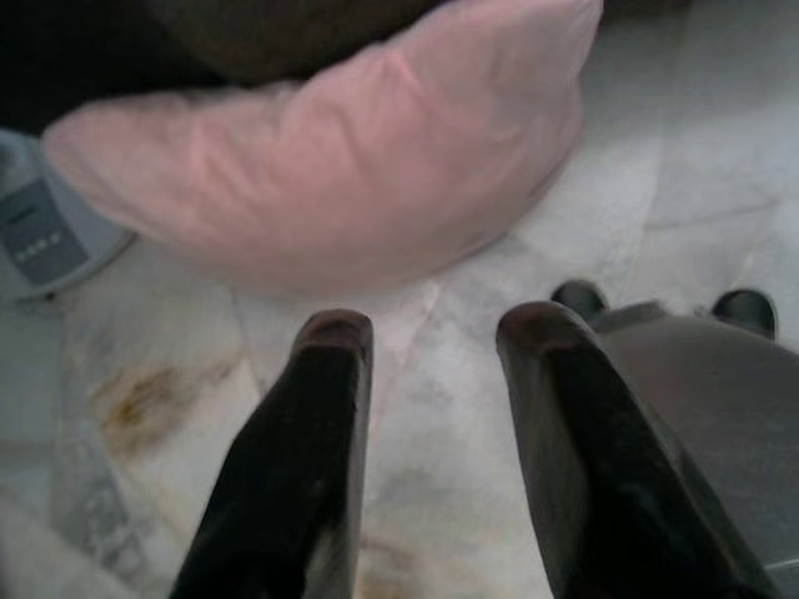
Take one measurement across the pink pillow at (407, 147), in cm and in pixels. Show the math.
Physical span ≈ 37.6 cm
Opposite edges: (129, 226), (578, 99)
Span in pixels = √((578 - 129)² + (226 - 99)²) = 467 px
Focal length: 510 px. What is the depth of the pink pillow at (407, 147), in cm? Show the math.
Depth = focal length · physical span / span in pixels = 510 · 37.6 / 467 = 41.1 cm
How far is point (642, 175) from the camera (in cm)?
62.0
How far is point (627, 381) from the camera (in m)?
0.07
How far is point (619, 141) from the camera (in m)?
0.62
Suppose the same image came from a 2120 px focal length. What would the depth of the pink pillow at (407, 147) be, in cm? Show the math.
Depth = focal length · physical span / span in pixels = 2120 · 37.6 / 467 = 170.7 cm
